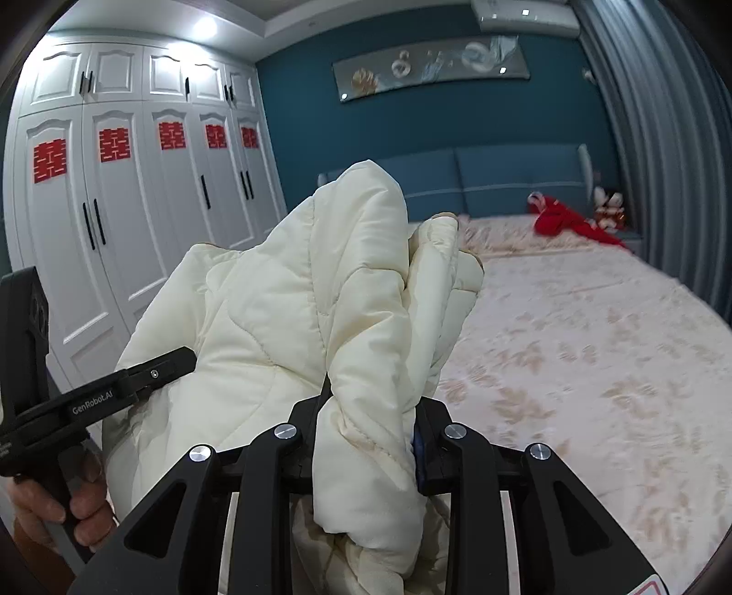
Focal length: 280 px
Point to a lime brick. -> I can't find the lime brick in this picture.
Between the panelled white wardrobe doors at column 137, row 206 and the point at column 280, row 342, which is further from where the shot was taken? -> The panelled white wardrobe doors at column 137, row 206.
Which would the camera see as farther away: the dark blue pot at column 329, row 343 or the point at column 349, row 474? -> There isn't a dark blue pot in this view.
